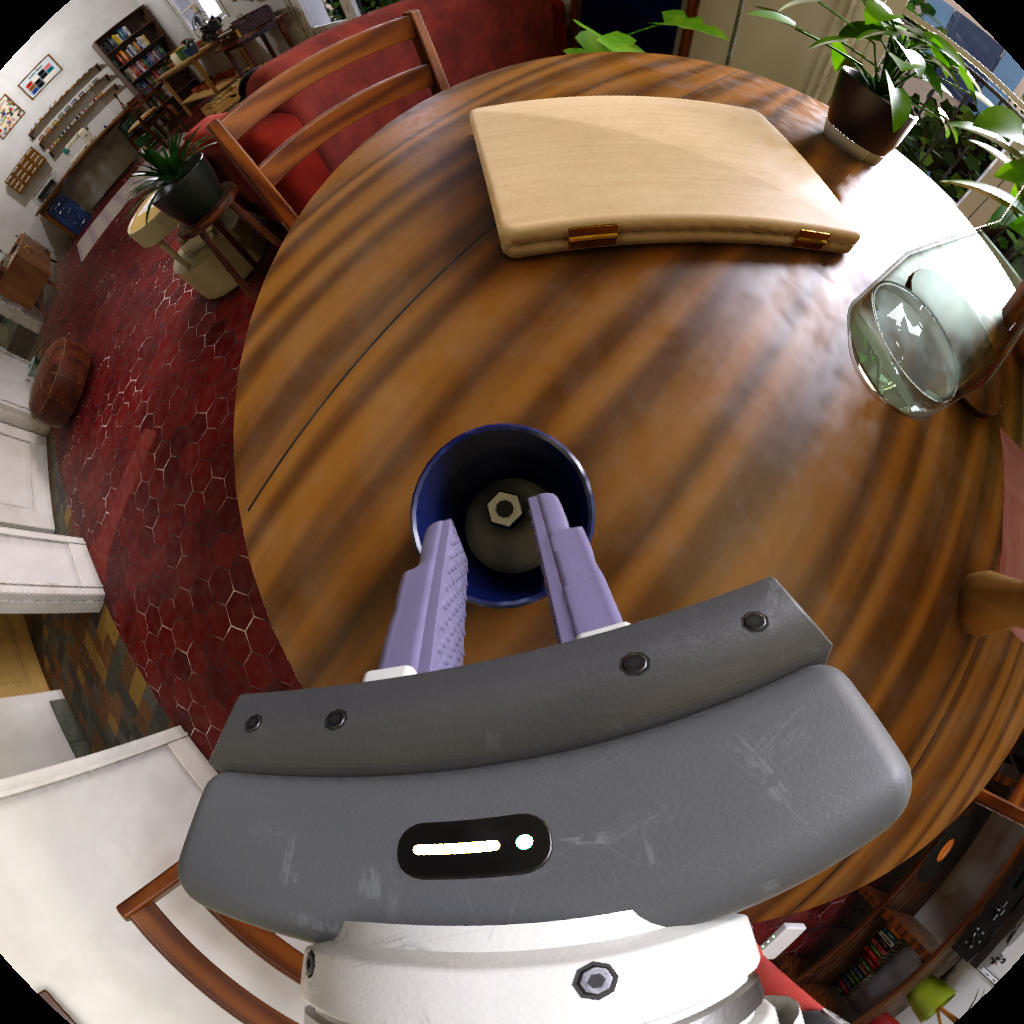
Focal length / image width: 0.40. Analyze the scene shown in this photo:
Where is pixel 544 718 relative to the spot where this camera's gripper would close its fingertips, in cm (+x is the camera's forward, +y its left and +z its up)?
(-10.0, -1.0, -2.2)

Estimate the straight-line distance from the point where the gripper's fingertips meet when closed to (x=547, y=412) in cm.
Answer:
11.4

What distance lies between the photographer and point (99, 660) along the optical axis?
1.101 m

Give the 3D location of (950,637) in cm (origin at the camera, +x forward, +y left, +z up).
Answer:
(18.3, -36.3, -10.4)

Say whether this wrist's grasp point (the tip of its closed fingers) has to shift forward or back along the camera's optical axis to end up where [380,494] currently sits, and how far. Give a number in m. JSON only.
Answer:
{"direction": "forward", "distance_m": 0.093}

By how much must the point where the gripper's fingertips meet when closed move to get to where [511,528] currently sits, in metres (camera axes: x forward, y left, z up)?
(0.072, -0.006, -0.002)

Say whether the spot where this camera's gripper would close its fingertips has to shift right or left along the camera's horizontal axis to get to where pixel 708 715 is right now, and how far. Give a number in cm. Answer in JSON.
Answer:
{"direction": "right", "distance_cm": 3.2}

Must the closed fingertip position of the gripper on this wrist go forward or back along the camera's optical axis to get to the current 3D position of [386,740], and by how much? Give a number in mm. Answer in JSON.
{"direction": "back", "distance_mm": 98}

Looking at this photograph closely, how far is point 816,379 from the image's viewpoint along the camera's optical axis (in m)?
0.225

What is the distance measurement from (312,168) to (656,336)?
1.304m

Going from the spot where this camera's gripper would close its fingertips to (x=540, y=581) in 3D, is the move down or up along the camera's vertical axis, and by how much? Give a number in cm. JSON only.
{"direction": "down", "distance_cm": 2.9}

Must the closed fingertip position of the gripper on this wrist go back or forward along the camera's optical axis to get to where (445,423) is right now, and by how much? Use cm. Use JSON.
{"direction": "forward", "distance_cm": 9.4}

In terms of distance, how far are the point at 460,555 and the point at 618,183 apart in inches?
11.42

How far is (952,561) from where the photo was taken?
19.2cm

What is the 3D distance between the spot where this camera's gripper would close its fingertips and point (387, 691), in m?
0.094

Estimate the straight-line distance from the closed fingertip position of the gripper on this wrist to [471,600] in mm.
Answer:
41

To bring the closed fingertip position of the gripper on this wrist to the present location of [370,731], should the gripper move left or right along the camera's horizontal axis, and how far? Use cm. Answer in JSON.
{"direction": "left", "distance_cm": 1.7}

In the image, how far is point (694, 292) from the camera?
0.243m

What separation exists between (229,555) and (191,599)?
0.259 metres

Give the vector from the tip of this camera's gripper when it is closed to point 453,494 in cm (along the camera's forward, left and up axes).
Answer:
(7.0, 2.6, 1.7)
